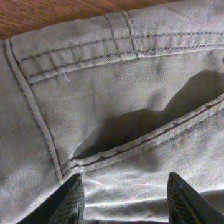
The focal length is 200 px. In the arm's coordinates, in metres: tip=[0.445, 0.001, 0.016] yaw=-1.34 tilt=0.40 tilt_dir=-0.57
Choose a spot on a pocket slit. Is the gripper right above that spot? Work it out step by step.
Pocket slit: pixel (177, 124)
Where the gripper would land: (117, 171)
Offset right in the image: about 0.030 m
Offset up in the image: about 0.025 m
Image right, in the arm's axes = (cos(yaw), sin(yaw)) = (cos(-1.34), sin(-1.34)) = (0.229, -0.973)
Image up, in the arm's axes = (-sin(yaw), cos(yaw)) = (0.973, 0.229)
Move = offset right * image right + offset up * image up = 0.030 * (0.229, -0.973) + 0.025 * (0.973, 0.229) = (0.031, -0.023) m
Goal = tip + move = (0.445, 0.001) + (0.031, -0.023) = (0.476, -0.022) m
Distance to move = sqrt(0.031^2 + (-0.023)^2) = 0.039 m
Lined up (within 0.02 m)? 0.039 >= 0.02, so no
